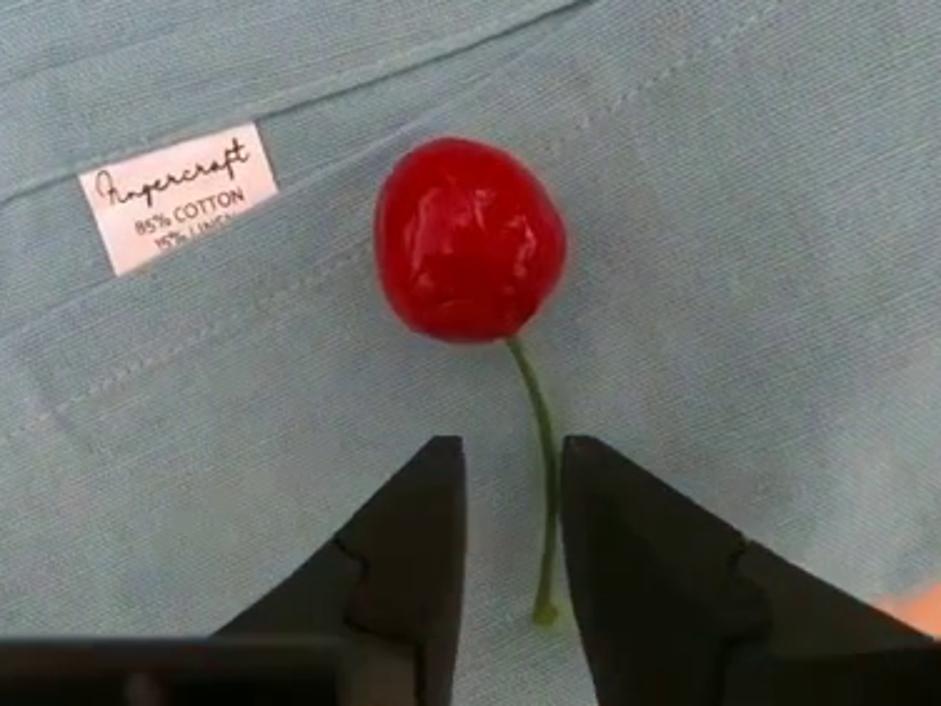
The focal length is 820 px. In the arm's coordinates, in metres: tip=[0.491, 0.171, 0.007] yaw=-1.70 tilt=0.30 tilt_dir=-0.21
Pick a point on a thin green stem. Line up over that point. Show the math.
Thin green stem: at (544, 429)
Going straight down, the gripper lands at: (519, 455)
Error right in the image ~ 0.003 m
Error up in the image ~ 0.004 m
Image right, in the arm's axes = (cos(yaw), sin(yaw)) = (cos(-1.70), sin(-1.70)) = (-0.129, -0.992)
Image up, in the arm's axes = (-sin(yaw), cos(yaw)) = (0.992, -0.129)
Move = error right * image right + error up * image up = 0.003 * (-0.129, -0.992) + 0.004 * (0.992, -0.129) = (0.004, -0.003) m
Target = tip + move = (0.491, 0.171) + (0.004, -0.003) = (0.495, 0.168) m
Length of the move = sqrt(0.004**2 + (-0.003)**2) = 0.005 m
Lined up to begin with (within 0.02 m)? 0.005 < 0.02, so yes
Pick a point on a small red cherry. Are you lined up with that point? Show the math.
Small red cherry: at (466, 239)
Going straight down, the gripper lands at: (519, 455)
Error right in the image ~ -0.008 m
Error up in the image ~ 0.030 m
Image right, in the arm's axes = (cos(yaw), sin(yaw)) = (cos(-1.70), sin(-1.70)) = (-0.129, -0.992)
Image up, in the arm's axes = (-sin(yaw), cos(yaw)) = (0.992, -0.129)
Move = error right * image right + error up * image up = -0.008 * (-0.129, -0.992) + 0.030 * (0.992, -0.129) = (0.031, 0.004) m
Target = tip + move = (0.491, 0.171) + (0.031, 0.004) = (0.522, 0.175) m
Length of the move = sqrt(0.031**2 + 0.004**2) = 0.031 m
Lined up (within 0.02 m)? 0.031 >= 0.02, so no
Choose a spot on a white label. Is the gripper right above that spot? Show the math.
White label: at (183, 194)
Going straight down, the gripper lands at: (519, 455)
Error right in the image ~ -0.046 m
Error up in the image ~ 0.037 m
Image right, in the arm's axes = (cos(yaw), sin(yaw)) = (cos(-1.70), sin(-1.70)) = (-0.129, -0.992)
Image up, in the arm's axes = (-sin(yaw), cos(yaw)) = (0.992, -0.129)
Move = error right * image right + error up * image up = -0.046 * (-0.129, -0.992) + 0.037 * (0.992, -0.129) = (0.043, 0.041) m
Target = tip + move = (0.491, 0.171) + (0.043, 0.041) = (0.534, 0.212) m
Length of the move = sqrt(0.043**2 + 0.041**2) = 0.059 m
Lined up (within 0.02 m)? 0.059 >= 0.02, so no
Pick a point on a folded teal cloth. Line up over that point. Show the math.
Folded teal cloth: at (854, 201)
Going straight down, the gripper lands at: (519, 455)
Error right in the image ~ 0.045 m
Error up in the image ~ 0.035 m
Image right, in the arm's axes = (cos(yaw), sin(yaw)) = (cos(-1.70), sin(-1.70)) = (-0.129, -0.992)
Image up, in the arm's axes = (-sin(yaw), cos(yaw)) = (0.992, -0.129)
Move = error right * image right + error up * image up = 0.045 * (-0.129, -0.992) + 0.035 * (0.992, -0.129) = (0.029, -0.049) m
Target = tip + move = (0.491, 0.171) + (0.029, -0.049) = (0.520, 0.122) m
Length of the move = sqrt(0.029**2 + (-0.049)**2) = 0.057 m
Lined up to begin with (within 0.02 m)? 0.057 >= 0.02, so no
